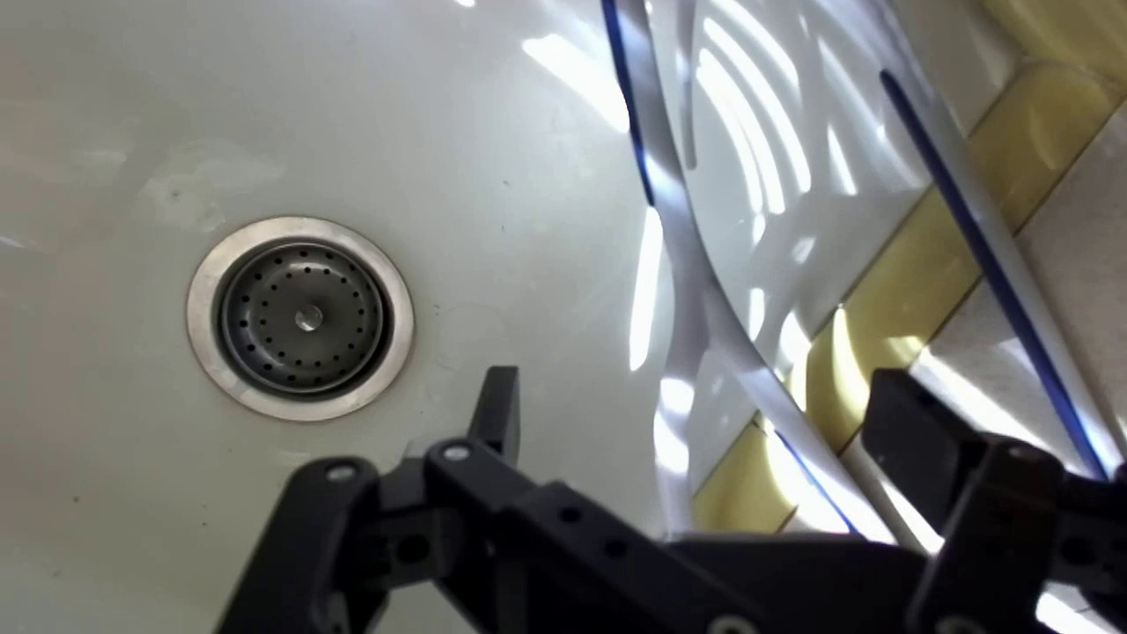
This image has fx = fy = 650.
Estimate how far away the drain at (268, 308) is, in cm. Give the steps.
Real size ≈ 11.0 cm
Endpoints: (193, 283), (407, 354)
Size in pixels = √((407 - 193)² + (354 - 283)²) = 225 px
Distance = focal length · real size / size in pixels = 650 · 11.0 / 225 = 31.8 cm
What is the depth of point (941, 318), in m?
0.193
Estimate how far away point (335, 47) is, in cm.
29.9
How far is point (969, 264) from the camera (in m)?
0.191
